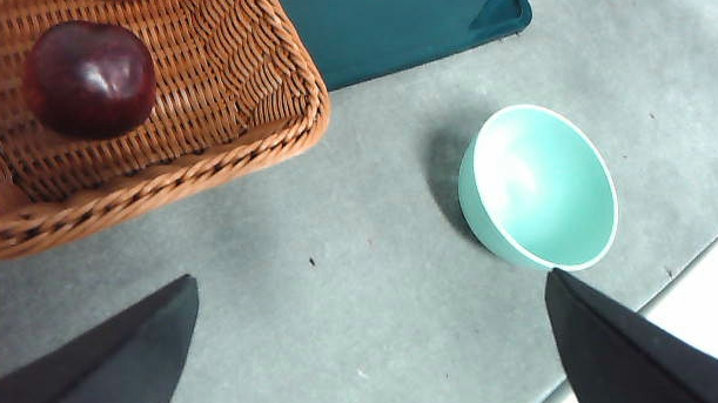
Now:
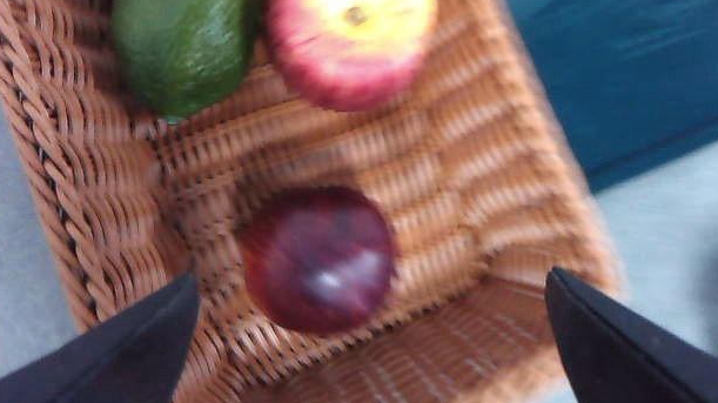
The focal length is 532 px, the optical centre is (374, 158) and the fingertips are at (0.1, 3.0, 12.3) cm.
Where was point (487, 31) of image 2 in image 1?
out of view
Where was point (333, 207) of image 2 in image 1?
[99, 24]
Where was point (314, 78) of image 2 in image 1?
out of view
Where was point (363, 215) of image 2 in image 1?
[125, 32]
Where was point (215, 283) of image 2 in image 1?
[5, 125]
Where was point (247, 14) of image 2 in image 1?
out of view
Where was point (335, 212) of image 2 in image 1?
[100, 26]
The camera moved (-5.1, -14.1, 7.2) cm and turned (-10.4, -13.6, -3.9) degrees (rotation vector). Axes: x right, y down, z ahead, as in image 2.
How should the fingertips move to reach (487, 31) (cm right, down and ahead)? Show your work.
In image 1: out of view, so can't triangulate
Estimated depth ≈ 23.5 cm
Right of the camera = (x - centre x) × depth / focal length = (487 - 374) × 23.5 / 532 = 5.0 cm
Down from the camera = (y - centre y) × depth / focal length = (31 - 158) × 23.5 / 532 = -5.6 cm
Offset = (right, down, depth) - fingertips = (5.0, -5.6, 23.5) - (0.1, 3.0, 12.3) = (4.9, -8.6, 11.2) cm
Between the fingers? no
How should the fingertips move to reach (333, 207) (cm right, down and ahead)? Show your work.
In image 1: (99, 24)
Lens distortion: small
With the camera's turn undone = (99, 24) rotated by (10.4, 13.6, 3.9) degrees = (244, -82)
Parallax in y = -82 - 207 = -289 px
Pixels from centre = -82 - 158 = -240 px
Depth = (focal length × move down - pixels from centre × move ahead) / parallax = (532 × (-14.1) - (-240) × 7.2) / (-289) = (-7501.2 - (-1728)) / (-289) = -5773.2 / (-289) = 20.0 cm
Right of the camera = (x - centre x) × depth / focal length = (333 - 374) × 20.0 / 532 = -1.5 cm
Down from the camera = (y - centre y) × depth / focal length = (207 - 158) × 20.0 / 532 = 1.8 cm
Offset = (right, down, depth) - fingertips = (-1.5, 1.8, 20.0) - (0.1, 3.0, 12.3) = (-1.6, -1.2, 7.7) cm
Between the fingers? no
